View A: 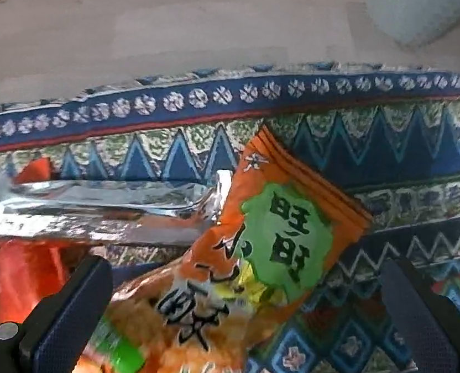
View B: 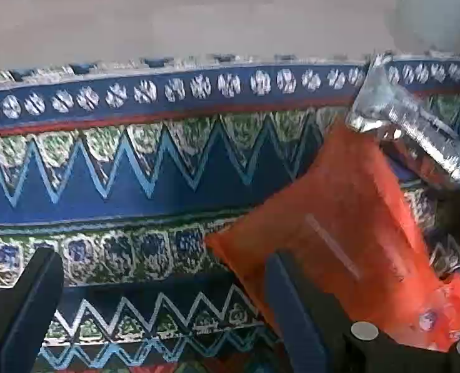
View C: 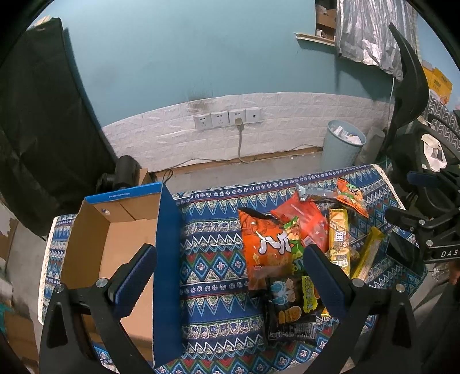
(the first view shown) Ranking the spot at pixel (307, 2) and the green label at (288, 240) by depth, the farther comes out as the spot at pixel (307, 2).
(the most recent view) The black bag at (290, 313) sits 19.9 centimetres from the camera.
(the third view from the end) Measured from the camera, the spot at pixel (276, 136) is 18.9 centimetres away.
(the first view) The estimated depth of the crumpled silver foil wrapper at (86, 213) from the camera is 16.4 centimetres.
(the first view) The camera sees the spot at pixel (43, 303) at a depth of 8.1 centimetres.
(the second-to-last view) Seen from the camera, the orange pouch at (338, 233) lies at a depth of 16.7 centimetres.
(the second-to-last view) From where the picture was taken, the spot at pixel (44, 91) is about 17.3 centimetres away.
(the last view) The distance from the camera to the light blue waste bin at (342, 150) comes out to 74.6 centimetres.
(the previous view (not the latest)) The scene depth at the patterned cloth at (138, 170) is 18.3 centimetres.
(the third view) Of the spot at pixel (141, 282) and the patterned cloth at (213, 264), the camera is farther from the patterned cloth at (213, 264).
